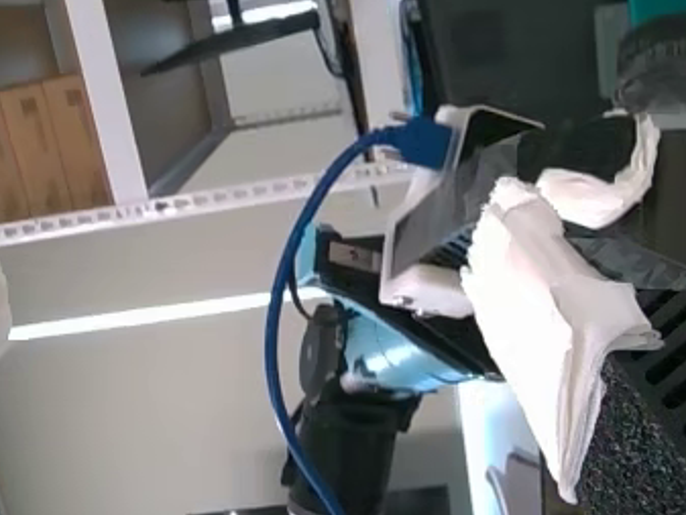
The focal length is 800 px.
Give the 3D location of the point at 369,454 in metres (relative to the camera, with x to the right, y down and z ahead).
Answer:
(0.014, 0.110, 0.450)

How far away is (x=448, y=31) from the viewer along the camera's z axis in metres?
1.107

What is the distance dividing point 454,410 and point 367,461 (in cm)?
217.5

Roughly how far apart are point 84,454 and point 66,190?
184.5 cm

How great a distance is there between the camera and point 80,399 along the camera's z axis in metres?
2.679

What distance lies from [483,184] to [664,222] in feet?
0.177

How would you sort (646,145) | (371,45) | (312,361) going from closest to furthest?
(646,145) < (312,361) < (371,45)

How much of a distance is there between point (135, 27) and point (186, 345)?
5.113 feet

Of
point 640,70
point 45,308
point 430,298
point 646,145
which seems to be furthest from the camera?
point 45,308

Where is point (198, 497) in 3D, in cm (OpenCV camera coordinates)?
(-50.3, 83.3, 275.9)

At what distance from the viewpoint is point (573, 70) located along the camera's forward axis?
1.094m

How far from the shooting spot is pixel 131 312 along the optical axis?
2.565m

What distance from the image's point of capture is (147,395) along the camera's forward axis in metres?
2.657

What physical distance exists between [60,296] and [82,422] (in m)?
0.464

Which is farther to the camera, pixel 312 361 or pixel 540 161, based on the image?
pixel 312 361

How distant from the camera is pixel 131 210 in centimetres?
112.3

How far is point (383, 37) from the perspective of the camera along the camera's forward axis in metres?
1.044

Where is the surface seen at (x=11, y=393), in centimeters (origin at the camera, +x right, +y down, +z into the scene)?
(-114.3, 47.1, 268.7)

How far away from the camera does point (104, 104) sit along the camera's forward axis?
42.46 inches

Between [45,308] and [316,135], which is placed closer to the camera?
[316,135]

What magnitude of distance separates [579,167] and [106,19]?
0.960 meters

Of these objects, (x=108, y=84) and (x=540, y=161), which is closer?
(x=540, y=161)

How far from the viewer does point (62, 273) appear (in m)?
2.535
